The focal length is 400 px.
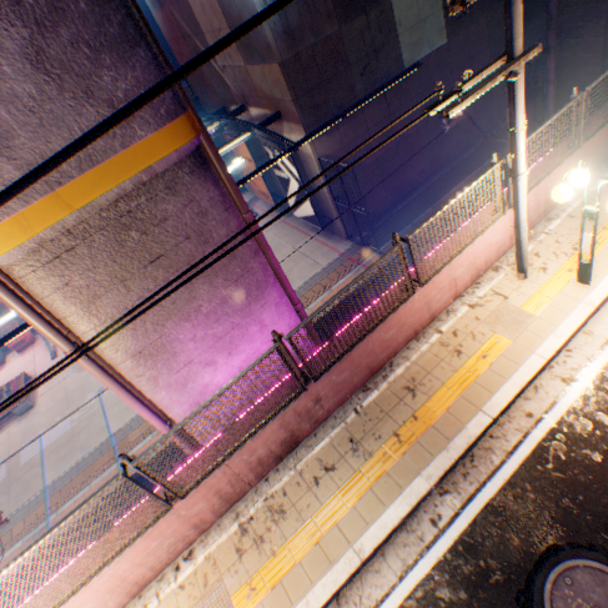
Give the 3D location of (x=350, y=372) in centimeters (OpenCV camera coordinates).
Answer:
(81, 116, 705)

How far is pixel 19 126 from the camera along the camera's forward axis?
4393 mm

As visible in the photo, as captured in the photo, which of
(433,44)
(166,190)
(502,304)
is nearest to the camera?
(166,190)

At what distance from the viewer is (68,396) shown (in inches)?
807

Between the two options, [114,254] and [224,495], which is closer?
[114,254]

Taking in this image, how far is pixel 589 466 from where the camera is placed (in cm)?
556

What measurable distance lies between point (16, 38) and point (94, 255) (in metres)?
2.57

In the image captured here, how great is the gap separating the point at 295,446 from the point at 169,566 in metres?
2.57

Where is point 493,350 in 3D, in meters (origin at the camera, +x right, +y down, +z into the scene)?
(3.30, 0.77, 6.95)

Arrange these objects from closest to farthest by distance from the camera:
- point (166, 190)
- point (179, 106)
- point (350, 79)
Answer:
point (179, 106) < point (166, 190) < point (350, 79)

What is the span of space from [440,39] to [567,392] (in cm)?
1896

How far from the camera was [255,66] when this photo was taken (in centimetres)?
1638

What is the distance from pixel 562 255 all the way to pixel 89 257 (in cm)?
836

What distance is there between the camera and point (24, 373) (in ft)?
72.8

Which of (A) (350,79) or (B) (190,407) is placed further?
(A) (350,79)

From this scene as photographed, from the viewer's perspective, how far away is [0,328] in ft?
78.4

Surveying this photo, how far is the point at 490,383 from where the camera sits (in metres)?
6.60

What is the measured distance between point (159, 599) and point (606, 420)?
7.06 metres

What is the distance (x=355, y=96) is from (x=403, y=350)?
14.1m

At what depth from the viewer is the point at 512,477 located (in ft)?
19.1

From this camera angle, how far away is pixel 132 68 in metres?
4.70

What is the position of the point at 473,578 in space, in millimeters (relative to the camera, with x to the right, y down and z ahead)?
(2141, 3419, 5280)

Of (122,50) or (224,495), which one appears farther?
(224,495)
